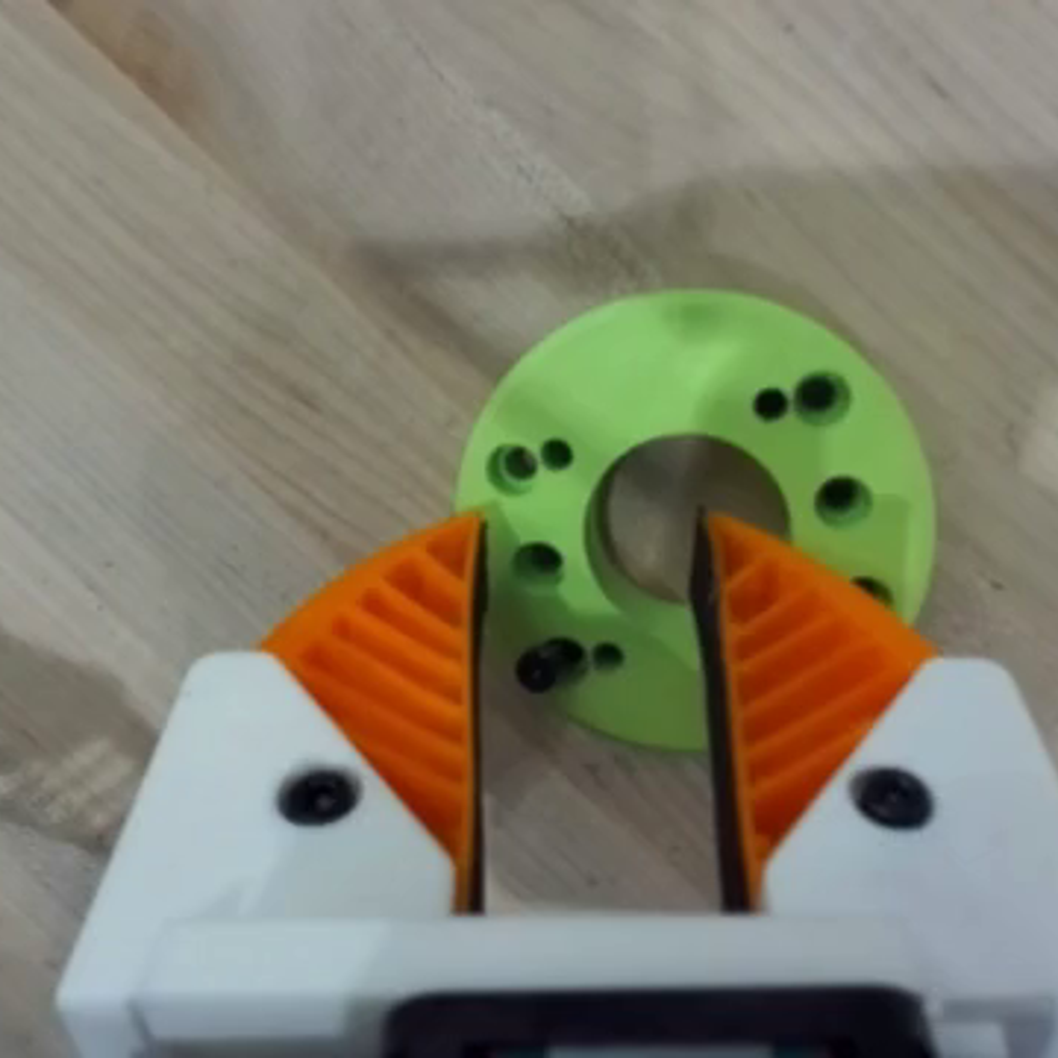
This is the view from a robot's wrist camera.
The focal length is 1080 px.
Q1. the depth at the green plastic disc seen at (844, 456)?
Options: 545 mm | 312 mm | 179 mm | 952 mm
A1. 179 mm

